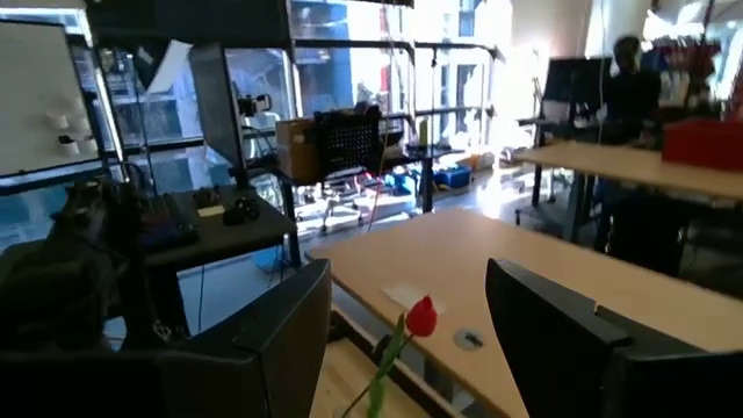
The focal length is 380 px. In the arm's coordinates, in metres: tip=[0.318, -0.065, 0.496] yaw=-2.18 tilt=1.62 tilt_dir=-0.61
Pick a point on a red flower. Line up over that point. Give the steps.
Red flower: at (420, 317)
Spot straight below the gripper: below the picture
Offset right in the picture ≈ 0.029 m
Offset up in the picture ≈ 0.289 m
Picture right, in the arm's axes = (cos(yaw), sin(yaw)) = (cos(-2.18), sin(-2.18)) = (-0.572, -0.820)
Picture up, in the arm's axes = (-sin(yaw), cos(yaw)) = (0.820, -0.572)
Move = offset right × picture right + offset up × picture up = 0.029 × (-0.572, -0.820) + 0.289 × (0.820, -0.572) = (0.220, -0.189) m
New position = tip + move = (0.318, -0.065) + (0.220, -0.189) = (0.538, -0.254) m
Distance to move = √(0.220² + (-0.189)²) = 0.290 m
Lined up already (within 0.02 m)? 0.290 ≥ 0.02, so no
